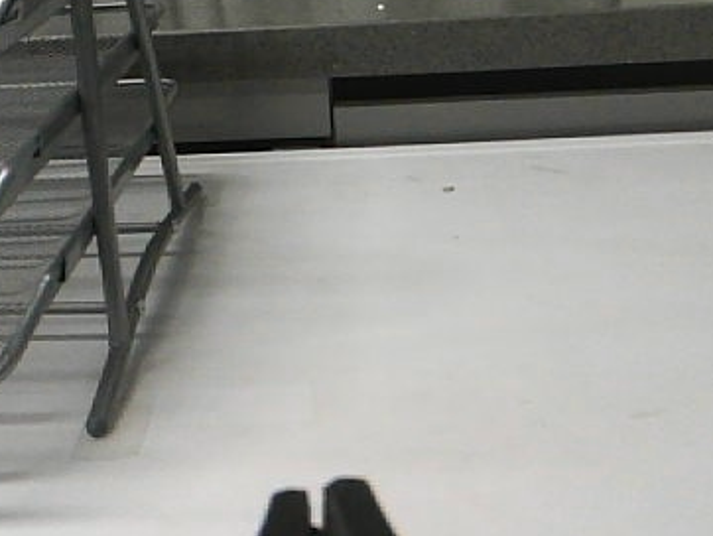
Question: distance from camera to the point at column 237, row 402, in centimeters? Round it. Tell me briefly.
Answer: The point at column 237, row 402 appears at a camera distance of 46 centimeters.

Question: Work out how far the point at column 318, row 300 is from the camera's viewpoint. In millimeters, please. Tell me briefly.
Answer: The z-distance from the camera to the point at column 318, row 300 is 542 millimeters.

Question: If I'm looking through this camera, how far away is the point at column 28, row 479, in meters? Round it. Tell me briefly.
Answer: From the viewpoint of this photo, the point at column 28, row 479 is 0.41 meters away.

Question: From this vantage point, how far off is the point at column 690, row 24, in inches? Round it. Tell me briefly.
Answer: The point at column 690, row 24 has a depth from the camera of 28 inches.

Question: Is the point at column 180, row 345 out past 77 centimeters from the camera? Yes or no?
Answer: no

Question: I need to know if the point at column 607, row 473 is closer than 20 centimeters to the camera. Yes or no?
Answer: no

